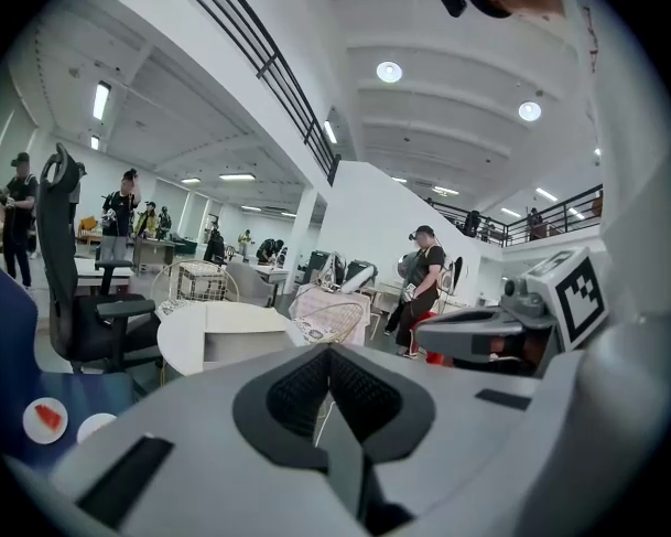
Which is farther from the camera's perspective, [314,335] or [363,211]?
[363,211]

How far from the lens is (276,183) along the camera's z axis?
411.2 centimetres

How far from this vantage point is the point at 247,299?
1243mm

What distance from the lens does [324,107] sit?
3.045 metres

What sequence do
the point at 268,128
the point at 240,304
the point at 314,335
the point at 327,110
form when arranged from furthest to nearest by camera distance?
the point at 327,110
the point at 268,128
the point at 314,335
the point at 240,304

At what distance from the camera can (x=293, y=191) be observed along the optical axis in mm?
4169

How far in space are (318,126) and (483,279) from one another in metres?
7.078

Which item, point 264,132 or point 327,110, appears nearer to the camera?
point 264,132

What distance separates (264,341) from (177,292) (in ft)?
6.532

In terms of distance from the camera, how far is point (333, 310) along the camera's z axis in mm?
1417

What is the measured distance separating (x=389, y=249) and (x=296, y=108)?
3440mm

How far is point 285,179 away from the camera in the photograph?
12.360ft

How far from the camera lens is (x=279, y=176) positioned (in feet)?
12.052

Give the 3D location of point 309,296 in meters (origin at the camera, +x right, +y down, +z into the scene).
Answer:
(-0.240, 0.252, 1.490)

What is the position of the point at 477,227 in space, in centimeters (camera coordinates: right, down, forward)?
(499.1, -138.2, 475.3)

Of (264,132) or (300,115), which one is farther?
(300,115)

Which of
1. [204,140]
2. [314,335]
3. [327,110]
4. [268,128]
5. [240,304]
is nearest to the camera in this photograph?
[240,304]

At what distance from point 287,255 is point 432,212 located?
3.531m

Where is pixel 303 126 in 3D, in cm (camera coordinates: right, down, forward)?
(-58.8, -272.6, 254.2)

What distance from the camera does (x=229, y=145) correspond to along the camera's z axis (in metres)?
2.208

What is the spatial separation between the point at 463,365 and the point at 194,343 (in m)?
0.587

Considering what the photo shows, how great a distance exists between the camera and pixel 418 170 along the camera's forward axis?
642.7 cm

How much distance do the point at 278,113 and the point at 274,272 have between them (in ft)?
8.265
